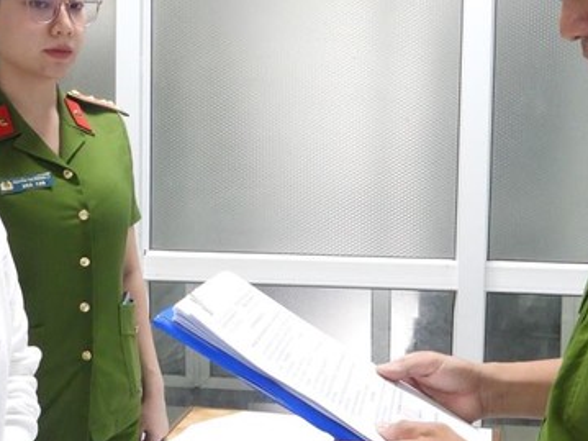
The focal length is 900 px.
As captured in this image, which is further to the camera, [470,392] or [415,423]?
[470,392]

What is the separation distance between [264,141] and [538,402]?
71.5 inches

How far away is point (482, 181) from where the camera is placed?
9.07 ft

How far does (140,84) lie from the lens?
291 centimetres

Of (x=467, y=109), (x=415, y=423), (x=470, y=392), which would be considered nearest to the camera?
(x=415, y=423)

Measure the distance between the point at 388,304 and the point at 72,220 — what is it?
1313 millimetres

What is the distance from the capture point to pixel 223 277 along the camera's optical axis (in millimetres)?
1192

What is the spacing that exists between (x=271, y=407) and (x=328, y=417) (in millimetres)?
2258

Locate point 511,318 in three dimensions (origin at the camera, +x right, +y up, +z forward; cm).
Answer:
(70, -31, 287)

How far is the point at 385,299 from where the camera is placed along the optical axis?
9.57ft

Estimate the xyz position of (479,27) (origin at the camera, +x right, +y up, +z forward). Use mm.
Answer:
(566, 591, 2718)

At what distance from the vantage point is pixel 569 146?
9.09 feet

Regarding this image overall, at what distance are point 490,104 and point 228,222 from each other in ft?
3.01

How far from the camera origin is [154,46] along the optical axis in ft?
9.65

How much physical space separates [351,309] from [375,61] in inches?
31.6

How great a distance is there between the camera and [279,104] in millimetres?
2890

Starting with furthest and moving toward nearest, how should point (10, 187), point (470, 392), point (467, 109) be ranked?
point (467, 109), point (10, 187), point (470, 392)

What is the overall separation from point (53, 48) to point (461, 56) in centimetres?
135

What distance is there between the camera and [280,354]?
987mm

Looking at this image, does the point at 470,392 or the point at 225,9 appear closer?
the point at 470,392

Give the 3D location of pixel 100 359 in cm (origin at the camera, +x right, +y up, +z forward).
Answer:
(-40, -29, 191)

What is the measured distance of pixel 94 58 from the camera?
2982 millimetres
